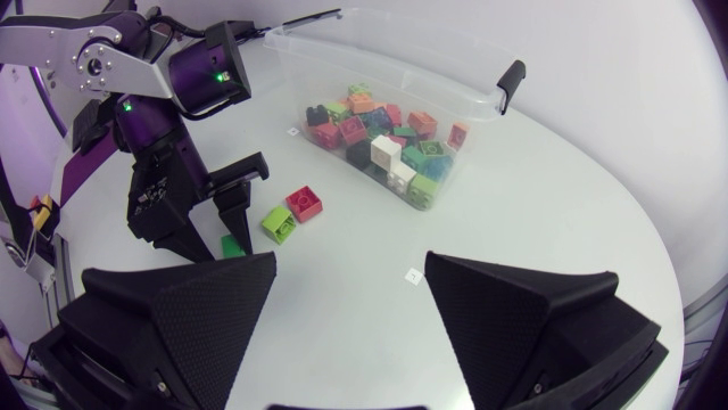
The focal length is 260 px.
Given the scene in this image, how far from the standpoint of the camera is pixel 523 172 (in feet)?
1.172

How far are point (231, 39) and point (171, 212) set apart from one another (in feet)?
0.453

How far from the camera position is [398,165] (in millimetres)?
286

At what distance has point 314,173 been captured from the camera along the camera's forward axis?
0.356 meters

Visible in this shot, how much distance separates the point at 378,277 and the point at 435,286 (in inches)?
6.94

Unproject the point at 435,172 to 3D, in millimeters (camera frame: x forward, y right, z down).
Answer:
(251, 82, -20)

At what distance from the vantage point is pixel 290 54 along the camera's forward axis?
0.890ft

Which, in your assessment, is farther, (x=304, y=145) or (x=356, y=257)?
(x=304, y=145)

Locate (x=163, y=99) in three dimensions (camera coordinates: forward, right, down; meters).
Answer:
(0.156, -0.152, -0.074)

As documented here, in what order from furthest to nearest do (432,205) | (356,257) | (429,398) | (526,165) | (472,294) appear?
(526,165)
(432,205)
(356,257)
(429,398)
(472,294)

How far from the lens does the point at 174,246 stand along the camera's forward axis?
0.681 ft

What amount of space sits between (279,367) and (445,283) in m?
0.208

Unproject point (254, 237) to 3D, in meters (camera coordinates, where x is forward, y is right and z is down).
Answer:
(0.295, -0.121, 0.055)

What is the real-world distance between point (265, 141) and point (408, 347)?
0.360 m

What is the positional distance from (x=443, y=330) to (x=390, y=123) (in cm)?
21.6

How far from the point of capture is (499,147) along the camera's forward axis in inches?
15.54

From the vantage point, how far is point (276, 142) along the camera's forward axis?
400 millimetres

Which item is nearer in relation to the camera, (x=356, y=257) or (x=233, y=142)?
(x=356, y=257)

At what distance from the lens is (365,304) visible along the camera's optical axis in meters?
0.246

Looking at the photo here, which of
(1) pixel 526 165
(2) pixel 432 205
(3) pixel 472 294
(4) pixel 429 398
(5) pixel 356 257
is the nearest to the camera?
(3) pixel 472 294

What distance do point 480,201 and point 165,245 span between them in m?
0.381

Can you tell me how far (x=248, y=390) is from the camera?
18.4cm
